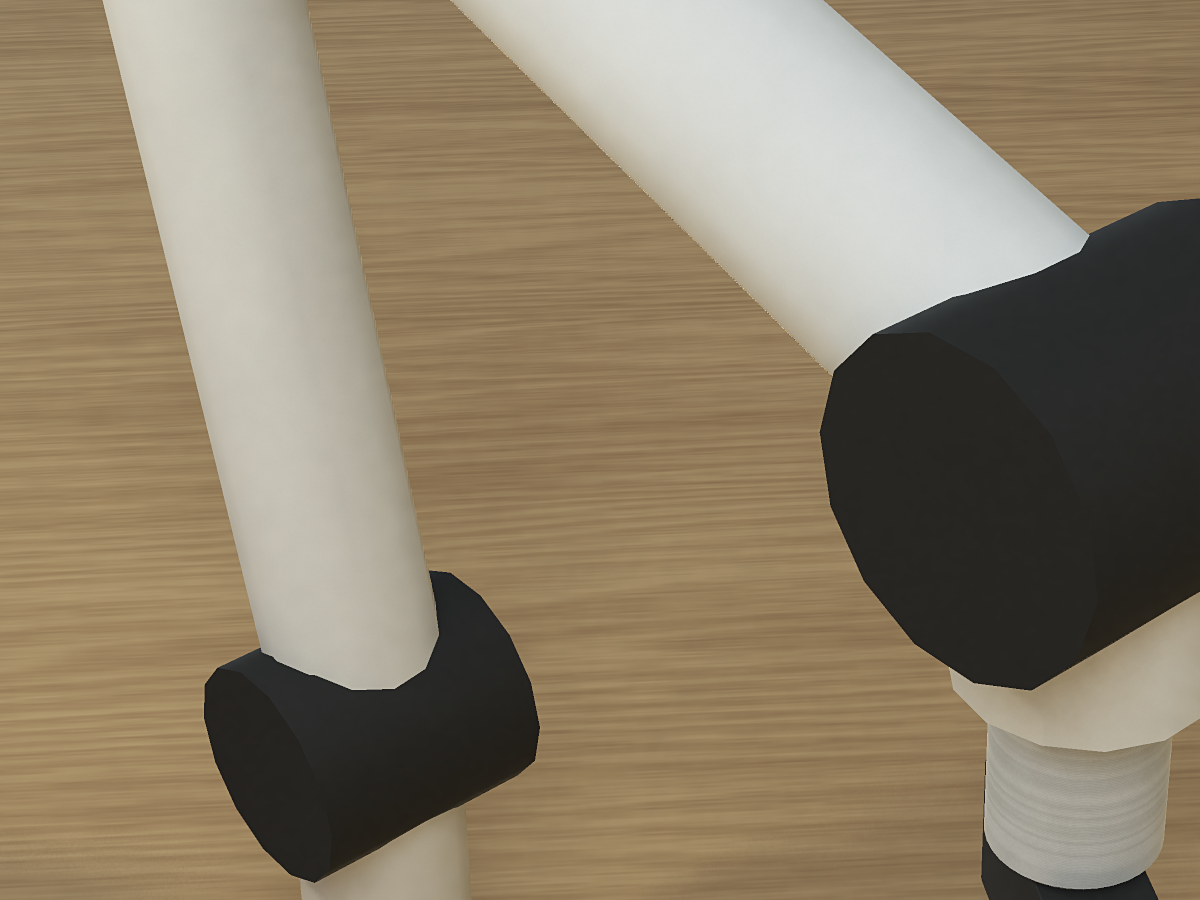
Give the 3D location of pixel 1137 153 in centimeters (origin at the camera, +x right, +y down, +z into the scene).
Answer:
(36.8, -20.3, 183.8)

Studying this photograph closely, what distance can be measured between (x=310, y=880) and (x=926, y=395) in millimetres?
498

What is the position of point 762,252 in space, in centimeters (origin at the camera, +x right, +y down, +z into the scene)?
(4.1, -5.0, 67.9)

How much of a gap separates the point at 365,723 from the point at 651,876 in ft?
0.91

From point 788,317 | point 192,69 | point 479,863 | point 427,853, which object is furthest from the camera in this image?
point 479,863

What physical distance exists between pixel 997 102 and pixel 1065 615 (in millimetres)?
1338

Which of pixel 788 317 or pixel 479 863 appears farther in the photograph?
pixel 479 863

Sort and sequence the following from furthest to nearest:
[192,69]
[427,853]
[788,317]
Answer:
[427,853]
[192,69]
[788,317]

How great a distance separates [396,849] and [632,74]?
45.0 cm

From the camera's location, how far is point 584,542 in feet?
4.84

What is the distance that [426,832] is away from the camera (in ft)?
3.49

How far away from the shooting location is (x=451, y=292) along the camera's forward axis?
66.98 inches

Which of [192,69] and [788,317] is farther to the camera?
[192,69]

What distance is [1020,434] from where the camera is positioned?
601 millimetres

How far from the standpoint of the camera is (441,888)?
1087 millimetres

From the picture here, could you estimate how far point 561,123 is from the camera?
6.212ft

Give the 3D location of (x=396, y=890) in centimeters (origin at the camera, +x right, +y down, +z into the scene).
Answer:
(-8.1, 17.6, 107.3)

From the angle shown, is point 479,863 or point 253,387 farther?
point 479,863

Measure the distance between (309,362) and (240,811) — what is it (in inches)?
8.28

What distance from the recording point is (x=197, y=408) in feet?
5.23

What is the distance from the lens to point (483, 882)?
1.25 m

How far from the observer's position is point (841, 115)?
2.209ft

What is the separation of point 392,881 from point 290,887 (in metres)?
0.19
